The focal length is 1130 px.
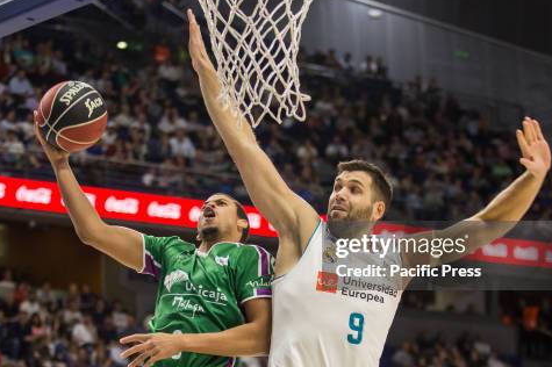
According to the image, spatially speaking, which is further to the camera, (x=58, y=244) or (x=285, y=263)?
(x=58, y=244)

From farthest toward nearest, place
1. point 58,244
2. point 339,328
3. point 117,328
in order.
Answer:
point 58,244
point 117,328
point 339,328

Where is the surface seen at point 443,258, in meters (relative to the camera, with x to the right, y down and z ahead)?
(0.61, 0.27, 4.14)

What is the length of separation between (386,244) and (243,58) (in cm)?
162

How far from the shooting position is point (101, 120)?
4496 mm

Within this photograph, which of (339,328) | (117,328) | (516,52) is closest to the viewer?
(339,328)

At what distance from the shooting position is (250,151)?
13.2 feet

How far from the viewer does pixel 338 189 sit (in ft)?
13.2

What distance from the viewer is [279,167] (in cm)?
1649

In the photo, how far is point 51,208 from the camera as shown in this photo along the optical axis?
14.0 metres

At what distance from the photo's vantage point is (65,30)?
17.3 meters

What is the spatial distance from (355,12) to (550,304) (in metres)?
6.39

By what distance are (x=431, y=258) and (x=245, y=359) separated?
9815mm

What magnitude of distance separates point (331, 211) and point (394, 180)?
1401cm

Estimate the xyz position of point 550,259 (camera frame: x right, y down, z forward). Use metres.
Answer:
(1.57, 0.44, 6.52)

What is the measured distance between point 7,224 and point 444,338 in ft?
23.7

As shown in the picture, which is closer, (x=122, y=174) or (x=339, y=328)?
(x=339, y=328)

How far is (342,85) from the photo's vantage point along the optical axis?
19.6 metres

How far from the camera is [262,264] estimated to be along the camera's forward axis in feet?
14.6

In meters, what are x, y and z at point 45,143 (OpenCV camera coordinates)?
(-0.90, -0.16, 4.42)

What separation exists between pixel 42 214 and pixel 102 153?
112 centimetres

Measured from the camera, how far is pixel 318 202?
50.5ft

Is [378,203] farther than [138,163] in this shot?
No
